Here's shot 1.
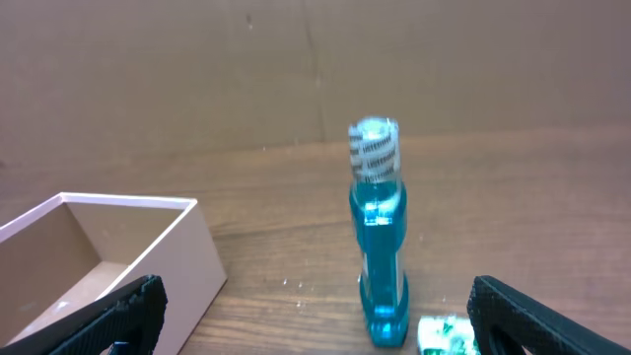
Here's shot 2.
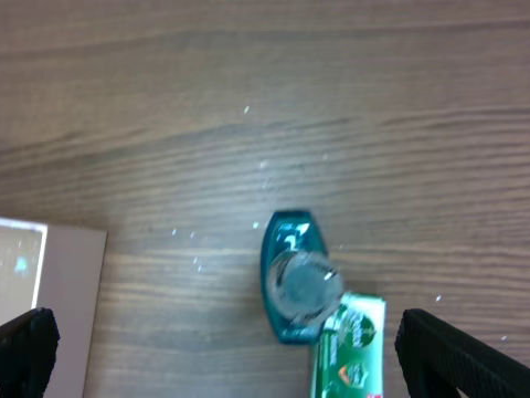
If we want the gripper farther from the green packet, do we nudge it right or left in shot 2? Left.
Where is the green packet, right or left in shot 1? Right.
